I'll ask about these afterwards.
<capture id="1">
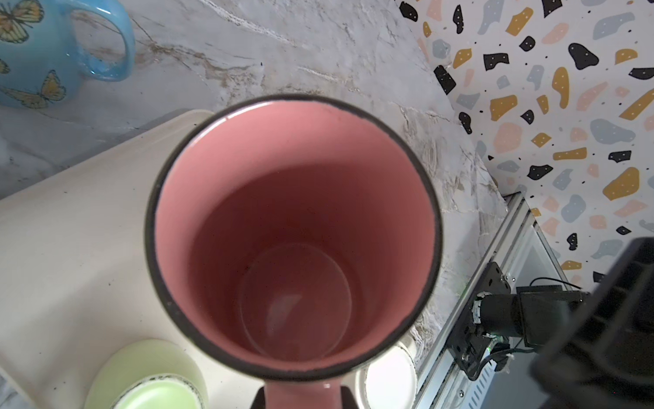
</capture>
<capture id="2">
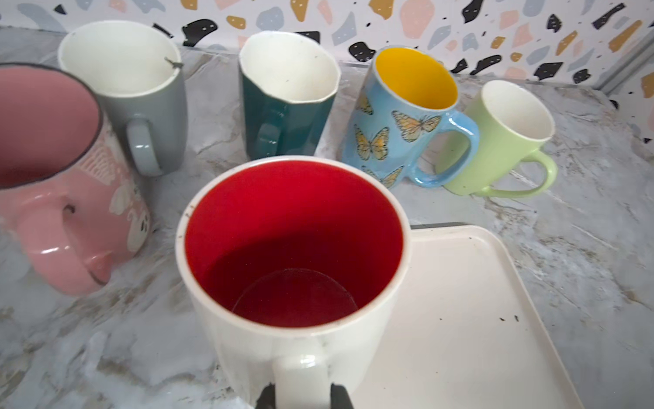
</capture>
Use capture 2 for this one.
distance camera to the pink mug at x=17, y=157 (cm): 19
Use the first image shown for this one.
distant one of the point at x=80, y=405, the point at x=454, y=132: point at x=454, y=132
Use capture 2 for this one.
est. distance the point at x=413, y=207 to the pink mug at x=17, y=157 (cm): 36
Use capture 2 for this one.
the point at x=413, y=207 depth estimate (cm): 36
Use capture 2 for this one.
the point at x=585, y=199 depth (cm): 46
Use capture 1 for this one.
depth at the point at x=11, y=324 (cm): 20
